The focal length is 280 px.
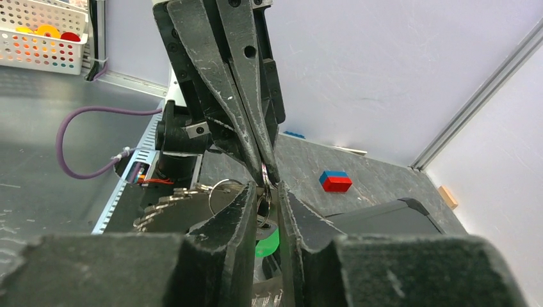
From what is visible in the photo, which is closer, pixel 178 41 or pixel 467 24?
pixel 178 41

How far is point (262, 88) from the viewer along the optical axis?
197mm

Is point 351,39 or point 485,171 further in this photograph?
point 485,171

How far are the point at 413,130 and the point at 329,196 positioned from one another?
437mm

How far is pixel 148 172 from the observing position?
507 millimetres

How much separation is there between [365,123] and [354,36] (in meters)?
0.269

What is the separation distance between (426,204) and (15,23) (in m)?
1.126

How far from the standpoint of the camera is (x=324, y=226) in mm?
85

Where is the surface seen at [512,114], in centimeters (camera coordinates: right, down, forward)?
(63.0, -10.5, 71.3)

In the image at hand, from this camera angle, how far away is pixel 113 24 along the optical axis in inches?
24.97

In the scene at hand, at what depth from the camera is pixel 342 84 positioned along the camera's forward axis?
2.515ft

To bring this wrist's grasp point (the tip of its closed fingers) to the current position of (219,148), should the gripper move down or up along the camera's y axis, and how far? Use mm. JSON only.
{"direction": "up", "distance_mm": 21}

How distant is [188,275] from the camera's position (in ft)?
0.124

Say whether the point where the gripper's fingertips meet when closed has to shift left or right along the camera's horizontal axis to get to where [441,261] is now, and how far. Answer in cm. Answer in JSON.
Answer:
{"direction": "right", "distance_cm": 2.1}

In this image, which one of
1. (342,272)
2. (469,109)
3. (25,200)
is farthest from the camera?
(469,109)

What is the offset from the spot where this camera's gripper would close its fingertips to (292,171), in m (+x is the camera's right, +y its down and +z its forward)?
(0.056, 0.024, 0.511)

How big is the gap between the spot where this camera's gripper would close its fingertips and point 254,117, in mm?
40

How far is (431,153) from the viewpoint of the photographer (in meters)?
0.913

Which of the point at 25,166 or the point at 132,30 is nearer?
the point at 25,166

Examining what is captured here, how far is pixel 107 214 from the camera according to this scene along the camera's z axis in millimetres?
417

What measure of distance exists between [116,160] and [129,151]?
0.038 m

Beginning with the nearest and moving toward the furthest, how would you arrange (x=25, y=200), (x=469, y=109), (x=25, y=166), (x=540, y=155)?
(x=25, y=200) → (x=25, y=166) → (x=540, y=155) → (x=469, y=109)

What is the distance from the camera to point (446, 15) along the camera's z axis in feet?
2.171

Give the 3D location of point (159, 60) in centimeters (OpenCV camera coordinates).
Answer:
(-27.9, -23.7, 69.3)

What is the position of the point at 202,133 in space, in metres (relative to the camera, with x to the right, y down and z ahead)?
(-0.053, -0.017, 0.219)

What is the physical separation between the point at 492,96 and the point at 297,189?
2.081 ft

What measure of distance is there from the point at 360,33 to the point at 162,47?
488mm
